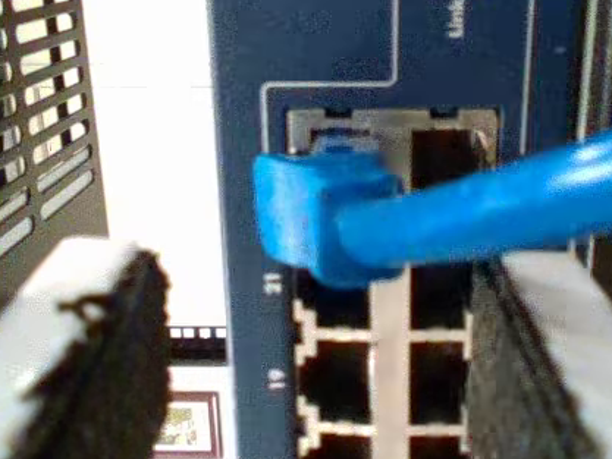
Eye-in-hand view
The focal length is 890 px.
How far into the scene is point <580, 72>, counting from the camera? Use mm. Just the number.
Answer:
103
What's the camera depth reading for point <267, 390>? Use mm. Just the number.
Answer:
121
Please compare point <307, 301> and point <372, 178> and say which is nearer to the camera.
Answer:
point <372, 178>
Has point <423, 270> got more than 68 millimeters of space between it and the camera?
Answer:
yes
Could you check if point <250, 156> is closer to the camera than 200 millimeters?
Answer:
yes
Tell me how far it is between point <267, 390> and point <250, 156>. Use mm. Just the number.
Answer:
33
Tell me how far into the scene point <360, 109> sits, measured from the camera. Use mm. Just the number.
Answer:
108
what is distance between point <423, 270> and point <307, 301>
Use mm. Just the number.
Answer:
16
